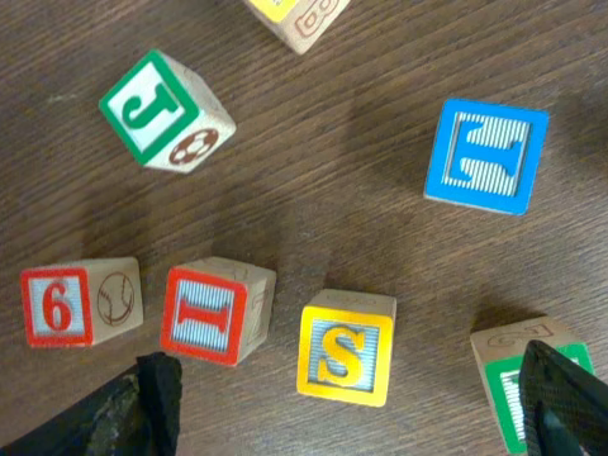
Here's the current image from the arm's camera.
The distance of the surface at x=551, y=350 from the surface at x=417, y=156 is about 4 inches.
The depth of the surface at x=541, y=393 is 3 inches.
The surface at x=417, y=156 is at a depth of 6 inches.
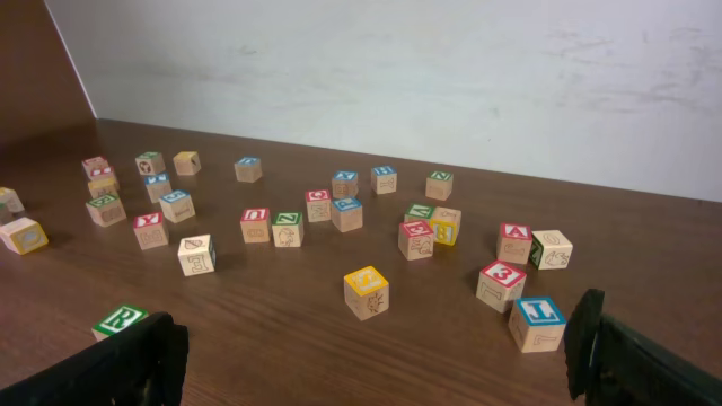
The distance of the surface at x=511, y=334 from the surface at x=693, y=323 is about 6 inches.
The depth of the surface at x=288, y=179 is 23 inches.
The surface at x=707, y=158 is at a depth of 19 inches.
